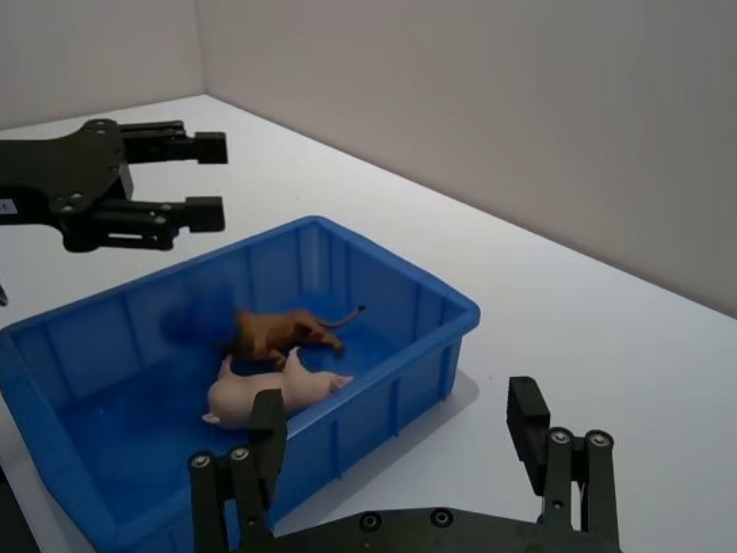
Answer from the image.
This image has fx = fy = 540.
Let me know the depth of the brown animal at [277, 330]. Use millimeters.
388 mm
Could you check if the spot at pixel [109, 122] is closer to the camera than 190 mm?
no
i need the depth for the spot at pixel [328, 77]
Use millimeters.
737 mm
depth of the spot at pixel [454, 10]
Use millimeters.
551 mm
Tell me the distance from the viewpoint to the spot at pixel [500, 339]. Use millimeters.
428 mm
